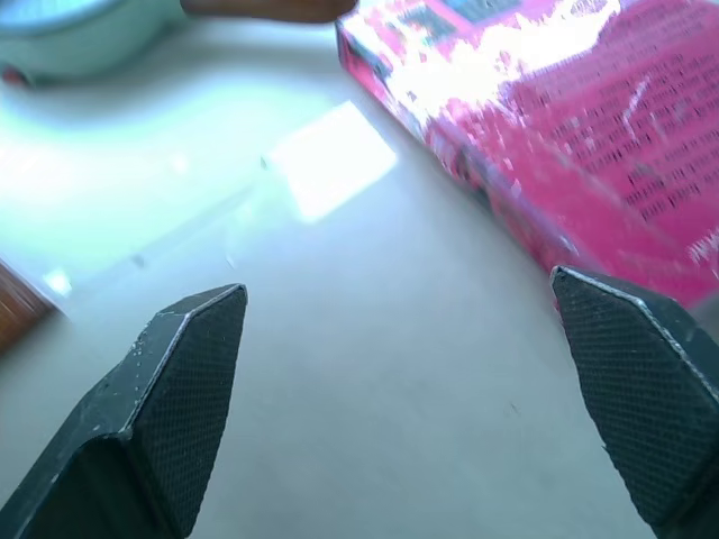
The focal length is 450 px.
How far off is the point at (655, 309) from whoever took this picture in cm? 7 cm.
Any idea how far the point at (627, 471) is from the point at (403, 356) in cm? 8 cm.
Could you estimate how far the point at (403, 356) is from the camera in cm? 15 cm.
How far back from the lens is the point at (660, 338) in cm? 7 cm.
Which is nearer in depth, the point at (619, 294) or the point at (55, 339)? The point at (619, 294).
What is the depth value of the point at (163, 453) in cm? 6 cm.
Give me the depth of the point at (627, 471). Answer in cm. 7 cm.
